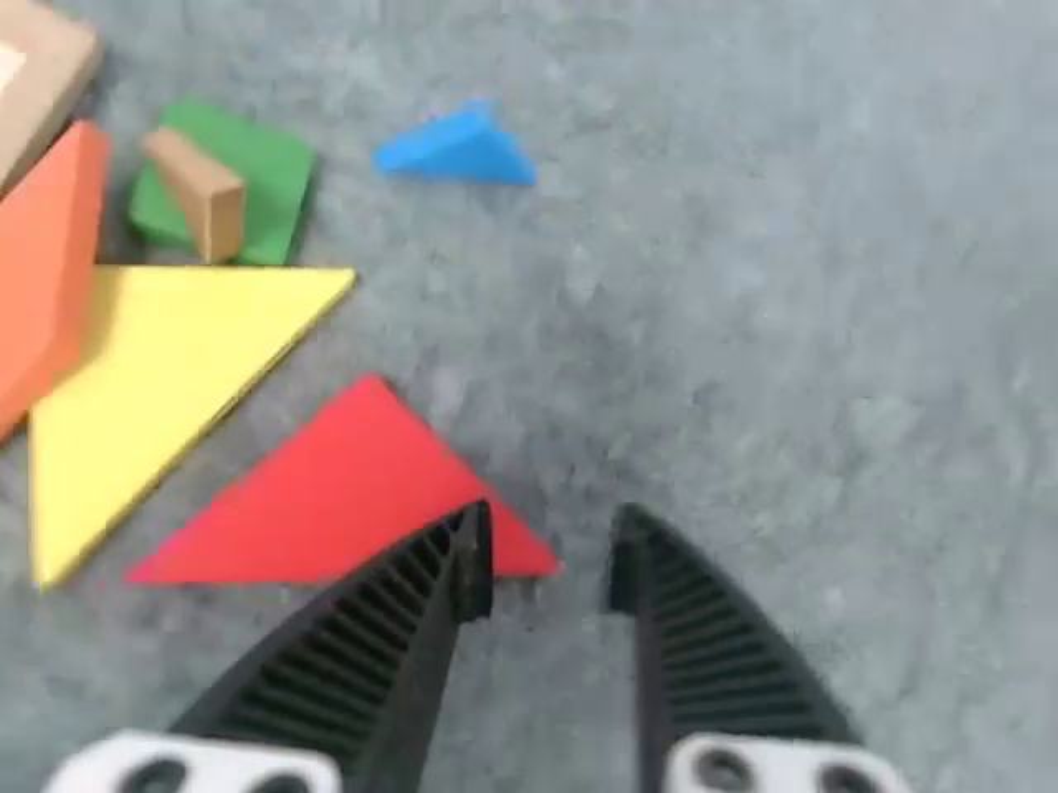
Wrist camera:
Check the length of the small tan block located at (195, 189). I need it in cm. 3.2 cm
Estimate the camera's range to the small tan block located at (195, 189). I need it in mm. 161 mm
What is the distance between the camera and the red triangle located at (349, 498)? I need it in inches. 6.9 in
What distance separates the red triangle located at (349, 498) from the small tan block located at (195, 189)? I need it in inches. 3.0 in
